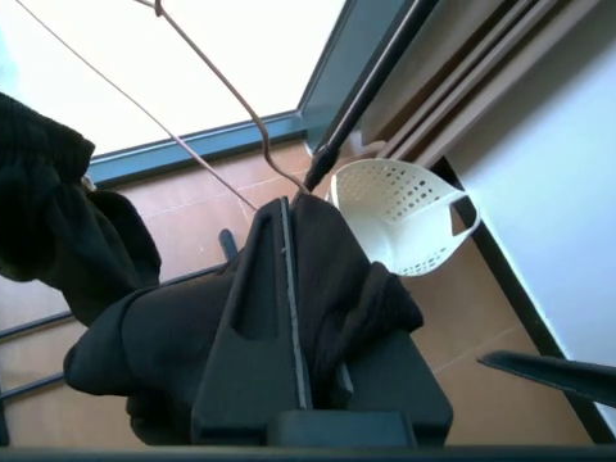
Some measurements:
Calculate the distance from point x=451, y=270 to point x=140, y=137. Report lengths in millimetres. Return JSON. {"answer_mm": 1209}
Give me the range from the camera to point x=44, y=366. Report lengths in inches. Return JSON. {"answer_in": 43}
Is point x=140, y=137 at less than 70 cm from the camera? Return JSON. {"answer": false}
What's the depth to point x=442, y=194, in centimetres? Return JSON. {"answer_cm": 134}
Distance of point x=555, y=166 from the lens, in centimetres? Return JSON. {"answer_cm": 127}
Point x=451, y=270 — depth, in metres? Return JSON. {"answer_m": 1.59}
